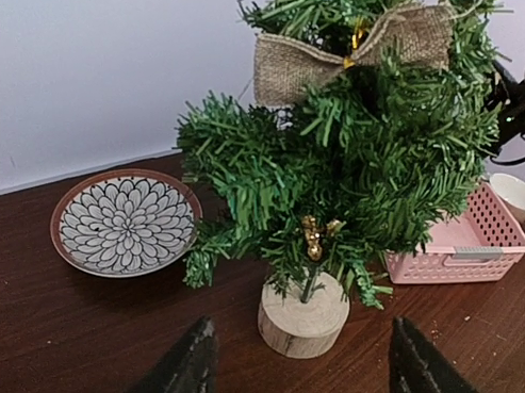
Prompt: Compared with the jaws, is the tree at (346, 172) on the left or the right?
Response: Right

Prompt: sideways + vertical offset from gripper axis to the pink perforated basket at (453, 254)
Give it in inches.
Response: Right by 7.3 inches / down by 7.7 inches

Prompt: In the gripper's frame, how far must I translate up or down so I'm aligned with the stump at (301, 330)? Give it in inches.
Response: Down by 8.1 inches

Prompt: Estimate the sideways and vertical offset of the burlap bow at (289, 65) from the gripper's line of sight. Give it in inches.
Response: Left by 0.3 inches / up by 2.0 inches

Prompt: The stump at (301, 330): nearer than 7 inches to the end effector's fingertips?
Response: Nope

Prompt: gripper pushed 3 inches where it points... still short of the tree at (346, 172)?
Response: Yep

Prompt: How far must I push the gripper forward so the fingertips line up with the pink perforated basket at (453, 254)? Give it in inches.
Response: 10.0 inches

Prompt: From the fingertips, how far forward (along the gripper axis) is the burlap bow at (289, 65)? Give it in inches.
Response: 5.0 inches

